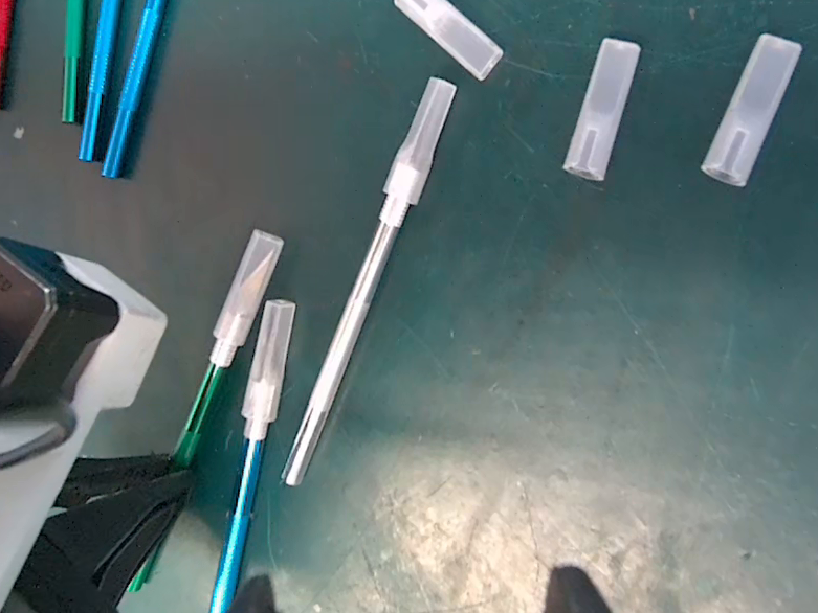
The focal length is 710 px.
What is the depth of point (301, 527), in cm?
25.7
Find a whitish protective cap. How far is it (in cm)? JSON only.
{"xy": [764, 85], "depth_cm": 20.3}
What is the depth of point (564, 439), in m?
0.223
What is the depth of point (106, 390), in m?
0.186
